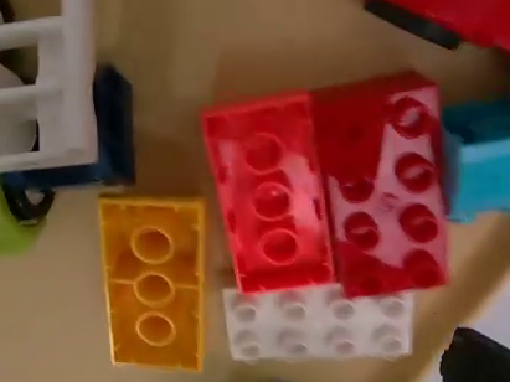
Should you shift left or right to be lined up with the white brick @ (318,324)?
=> right
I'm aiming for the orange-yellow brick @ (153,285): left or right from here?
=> left
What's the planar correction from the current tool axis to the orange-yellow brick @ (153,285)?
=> 1.8 cm to the left / 3.0 cm down
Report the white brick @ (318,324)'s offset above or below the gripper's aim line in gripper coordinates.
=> 5.0 cm down
